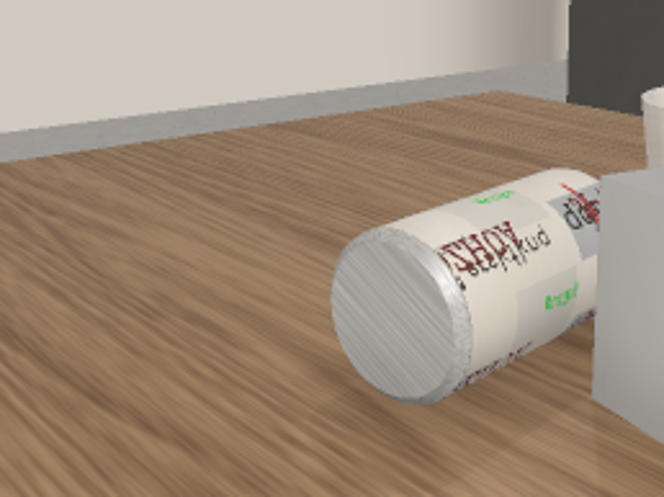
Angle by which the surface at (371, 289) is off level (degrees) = 90
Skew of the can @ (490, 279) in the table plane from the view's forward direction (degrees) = 45
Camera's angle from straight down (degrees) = 73
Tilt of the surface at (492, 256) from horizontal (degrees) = 48
